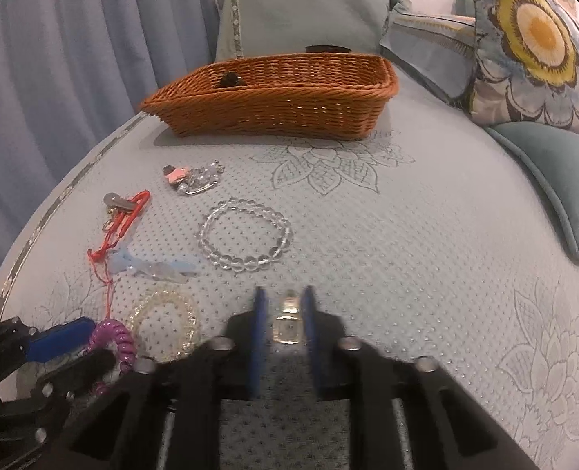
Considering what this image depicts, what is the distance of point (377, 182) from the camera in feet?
0.608

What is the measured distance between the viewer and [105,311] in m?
0.130

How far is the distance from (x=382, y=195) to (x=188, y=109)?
0.212 metres

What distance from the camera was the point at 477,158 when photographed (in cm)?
22.1

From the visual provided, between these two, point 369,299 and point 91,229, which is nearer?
point 369,299

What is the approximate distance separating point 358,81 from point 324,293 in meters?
0.311

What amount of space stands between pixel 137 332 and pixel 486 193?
29.5 centimetres

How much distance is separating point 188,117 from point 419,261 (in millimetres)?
265

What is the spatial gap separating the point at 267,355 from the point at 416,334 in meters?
0.075

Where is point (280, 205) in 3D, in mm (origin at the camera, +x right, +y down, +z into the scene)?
(-7, -21, 176)

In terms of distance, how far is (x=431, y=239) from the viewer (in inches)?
5.72

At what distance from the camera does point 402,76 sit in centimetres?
50.1

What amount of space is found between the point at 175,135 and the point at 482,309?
0.367m

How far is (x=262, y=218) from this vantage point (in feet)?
0.553

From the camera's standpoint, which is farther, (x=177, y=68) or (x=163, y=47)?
(x=177, y=68)

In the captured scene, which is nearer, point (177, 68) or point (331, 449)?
point (331, 449)

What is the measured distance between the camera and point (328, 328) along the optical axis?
3.54 inches

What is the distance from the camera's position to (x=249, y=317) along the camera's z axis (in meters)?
0.095

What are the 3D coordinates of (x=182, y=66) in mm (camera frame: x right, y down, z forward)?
(-406, -650, 744)

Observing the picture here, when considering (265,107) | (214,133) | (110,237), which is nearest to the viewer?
(110,237)

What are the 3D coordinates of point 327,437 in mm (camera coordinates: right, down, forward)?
(17, 87, 82)

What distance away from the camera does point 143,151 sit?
0.918 feet

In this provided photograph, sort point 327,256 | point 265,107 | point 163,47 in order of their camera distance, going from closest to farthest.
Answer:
point 327,256, point 265,107, point 163,47
